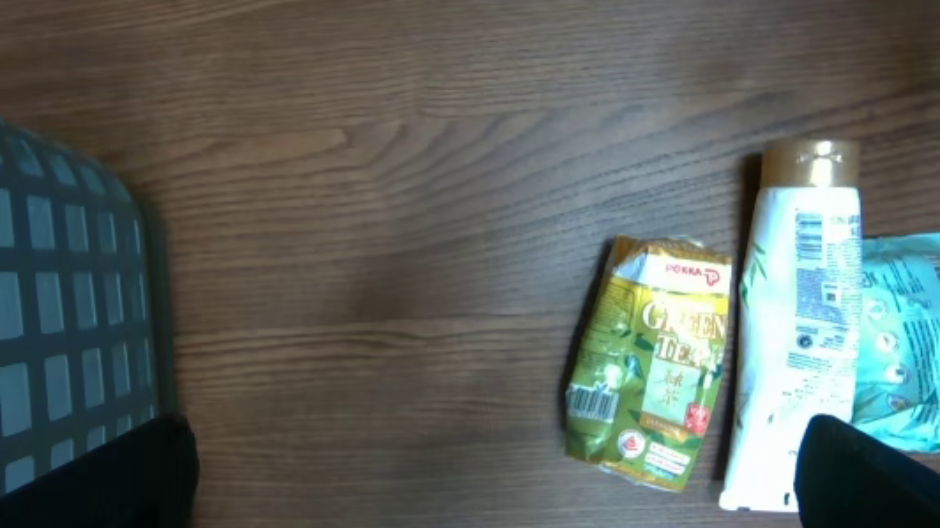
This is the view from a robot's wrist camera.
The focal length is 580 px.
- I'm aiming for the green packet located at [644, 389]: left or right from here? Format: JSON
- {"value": "right"}
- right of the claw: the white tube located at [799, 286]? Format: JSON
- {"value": true}
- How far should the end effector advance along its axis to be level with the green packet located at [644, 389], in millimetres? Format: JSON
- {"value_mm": 174}
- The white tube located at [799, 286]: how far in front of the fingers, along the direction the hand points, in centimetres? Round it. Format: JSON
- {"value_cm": 20}
